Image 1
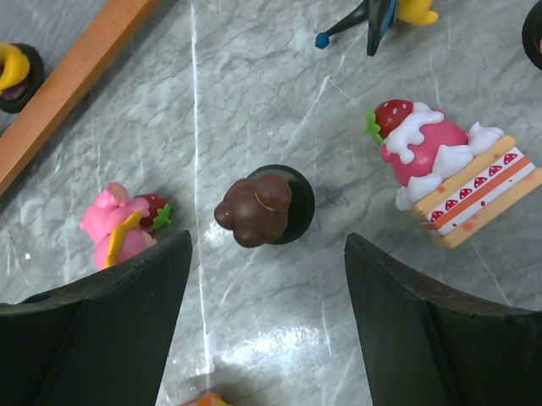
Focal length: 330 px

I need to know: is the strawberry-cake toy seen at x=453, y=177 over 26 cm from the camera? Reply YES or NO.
NO.

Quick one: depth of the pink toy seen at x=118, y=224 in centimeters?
Approximately 18.0 cm.

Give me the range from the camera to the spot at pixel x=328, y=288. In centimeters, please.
19.0 cm.

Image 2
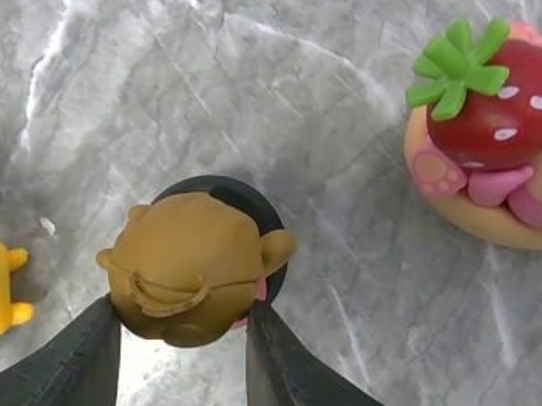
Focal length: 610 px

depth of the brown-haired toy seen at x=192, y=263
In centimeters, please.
Approximately 13.5 cm.

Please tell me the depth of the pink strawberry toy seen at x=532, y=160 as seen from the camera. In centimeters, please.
The pink strawberry toy seen at x=532, y=160 sits about 15.4 cm away.

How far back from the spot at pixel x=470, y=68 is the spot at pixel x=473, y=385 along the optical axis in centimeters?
It's 4.8 cm deeper.

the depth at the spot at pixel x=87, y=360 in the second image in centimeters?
Somewhere near 10.1 cm.

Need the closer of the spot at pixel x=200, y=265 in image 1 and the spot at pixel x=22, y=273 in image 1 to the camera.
Looks like the spot at pixel x=200, y=265 in image 1.

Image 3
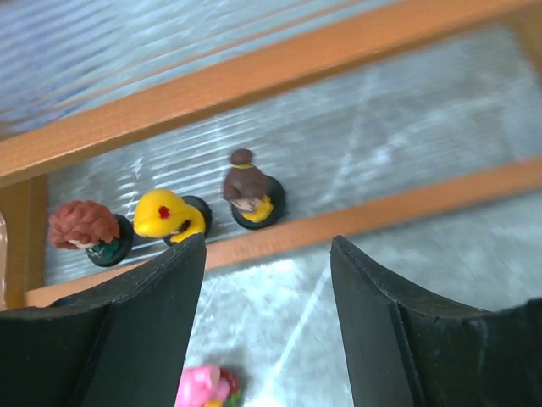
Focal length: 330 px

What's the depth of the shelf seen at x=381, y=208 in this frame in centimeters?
It's about 24.3 cm away.

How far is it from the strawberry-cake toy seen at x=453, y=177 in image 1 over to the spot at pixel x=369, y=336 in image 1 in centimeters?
~7.5 cm

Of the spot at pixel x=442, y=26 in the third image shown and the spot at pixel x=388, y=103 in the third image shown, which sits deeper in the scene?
The spot at pixel x=388, y=103 in the third image shown is the farther one.

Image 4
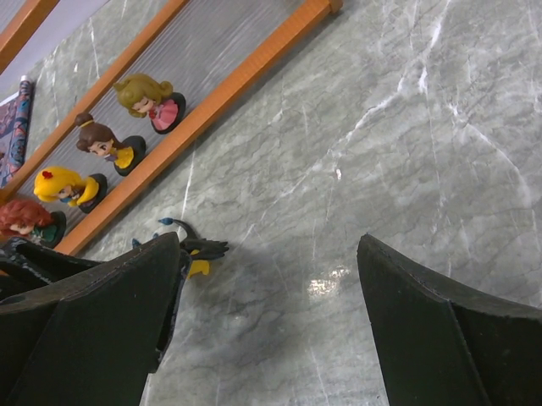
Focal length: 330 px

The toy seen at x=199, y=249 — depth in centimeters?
It's about 27.3 cm away.

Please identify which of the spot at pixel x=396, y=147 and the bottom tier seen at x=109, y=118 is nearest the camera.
That would be the spot at pixel x=396, y=147.

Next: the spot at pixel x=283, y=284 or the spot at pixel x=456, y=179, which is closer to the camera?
It looks like the spot at pixel x=456, y=179 is nearer.

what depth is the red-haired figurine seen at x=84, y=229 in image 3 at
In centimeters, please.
I'd estimate 24.1 cm.

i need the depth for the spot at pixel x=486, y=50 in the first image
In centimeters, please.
Maybe 17.2 cm.

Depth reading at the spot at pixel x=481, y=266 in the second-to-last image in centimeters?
Looks like 24.0 cm.

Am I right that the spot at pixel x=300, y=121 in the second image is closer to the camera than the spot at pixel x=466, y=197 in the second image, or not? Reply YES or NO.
NO.

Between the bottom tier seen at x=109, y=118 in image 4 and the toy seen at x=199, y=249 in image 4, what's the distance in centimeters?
About 24.9 cm apart.

